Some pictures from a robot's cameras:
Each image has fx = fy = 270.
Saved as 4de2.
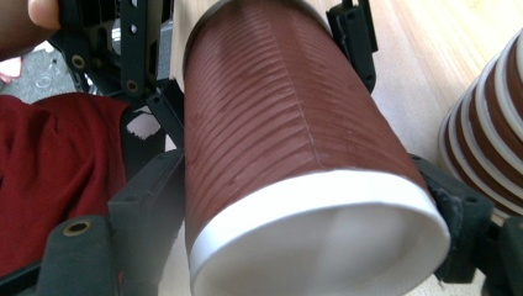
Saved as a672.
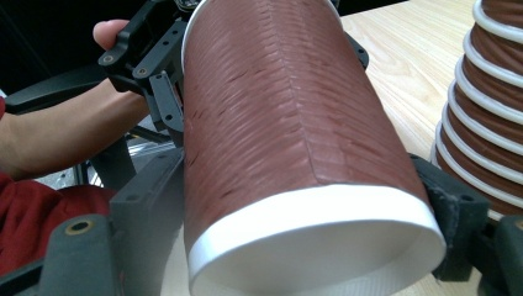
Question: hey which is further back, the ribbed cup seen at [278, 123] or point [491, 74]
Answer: Point [491, 74].

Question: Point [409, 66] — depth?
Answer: 30.9 centimeters.

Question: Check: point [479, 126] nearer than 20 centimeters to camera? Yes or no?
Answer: Yes.

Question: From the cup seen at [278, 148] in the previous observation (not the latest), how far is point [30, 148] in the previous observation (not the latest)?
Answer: 27.9 centimeters.

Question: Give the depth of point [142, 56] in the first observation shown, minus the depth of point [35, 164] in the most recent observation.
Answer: -20.6 centimeters.

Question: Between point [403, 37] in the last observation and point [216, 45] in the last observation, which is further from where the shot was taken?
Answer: Point [403, 37] in the last observation.

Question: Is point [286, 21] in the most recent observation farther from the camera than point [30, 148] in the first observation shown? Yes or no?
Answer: No.

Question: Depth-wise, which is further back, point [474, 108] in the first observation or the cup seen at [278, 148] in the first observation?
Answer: Point [474, 108] in the first observation.

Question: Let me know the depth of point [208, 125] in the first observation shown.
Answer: 6.7 centimeters.

